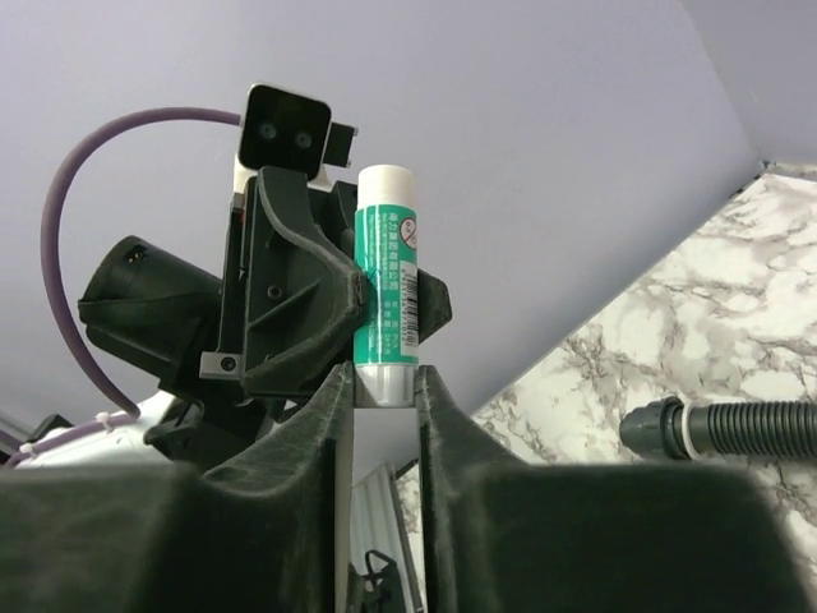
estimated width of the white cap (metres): 0.017
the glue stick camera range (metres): 0.140
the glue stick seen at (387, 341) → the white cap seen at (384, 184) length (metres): 0.048
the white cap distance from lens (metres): 0.150
